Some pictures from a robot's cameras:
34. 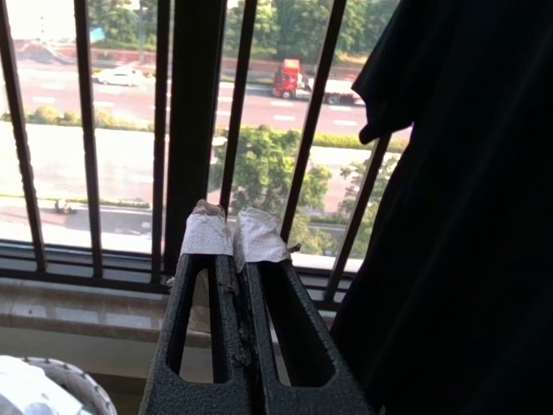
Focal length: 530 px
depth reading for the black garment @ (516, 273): 465mm
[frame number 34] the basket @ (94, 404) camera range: 894mm
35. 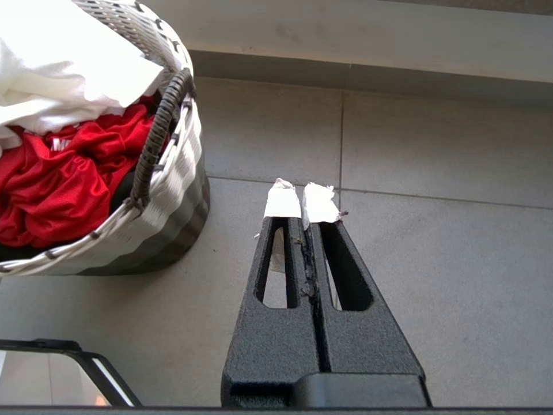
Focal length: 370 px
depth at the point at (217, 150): 760mm
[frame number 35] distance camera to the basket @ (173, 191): 410mm
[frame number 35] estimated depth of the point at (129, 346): 637mm
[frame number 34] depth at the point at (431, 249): 551mm
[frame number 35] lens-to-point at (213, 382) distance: 618mm
